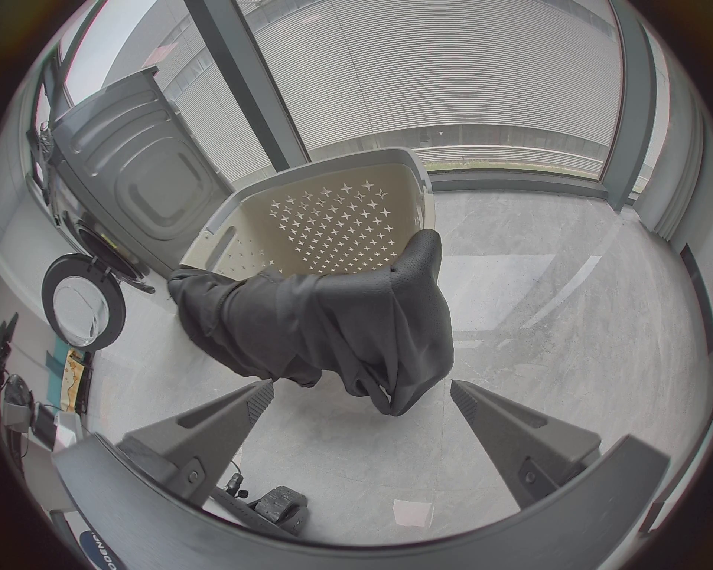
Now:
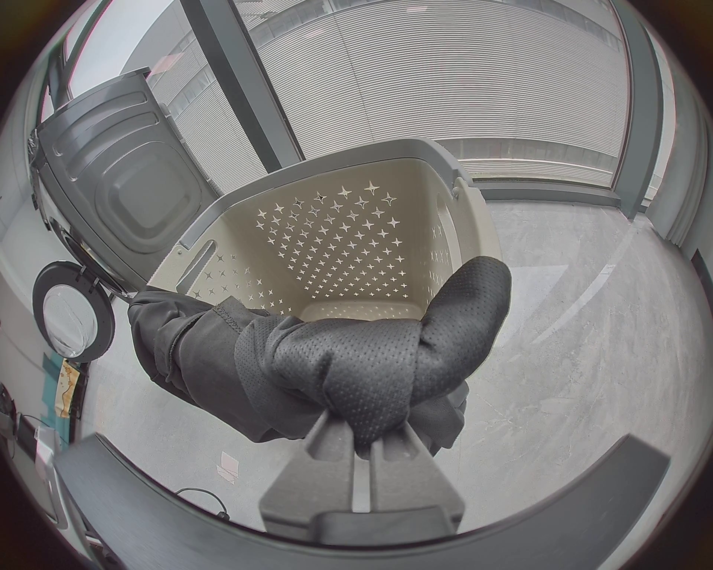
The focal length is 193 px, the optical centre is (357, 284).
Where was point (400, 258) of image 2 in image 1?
[391, 241]
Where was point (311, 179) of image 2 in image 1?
[319, 177]
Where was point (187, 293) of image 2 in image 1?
[213, 271]
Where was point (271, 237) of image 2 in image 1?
[283, 224]
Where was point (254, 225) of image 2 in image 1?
[268, 214]
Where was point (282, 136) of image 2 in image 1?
[285, 129]
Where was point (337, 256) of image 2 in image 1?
[339, 240]
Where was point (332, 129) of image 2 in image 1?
[332, 122]
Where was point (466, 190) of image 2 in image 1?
[425, 195]
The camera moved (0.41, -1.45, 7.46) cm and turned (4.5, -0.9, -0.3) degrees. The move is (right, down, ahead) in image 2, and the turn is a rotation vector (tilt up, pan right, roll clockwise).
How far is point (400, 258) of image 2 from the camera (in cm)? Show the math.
Match in image 1: (391, 241)
Lens distortion: small
With the camera's turn undone = (391, 241) rotated by (-4.5, 0.9, 0.3) degrees = (394, 257)
Shift in x = 394 - 400 = -6 px, too small to triangulate
Estimated depth ~ 33.7 cm
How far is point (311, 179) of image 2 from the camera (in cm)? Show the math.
Match in image 1: (319, 177)
Lens distortion: too large to triangulate
Estimated depth ~ 25.5 cm
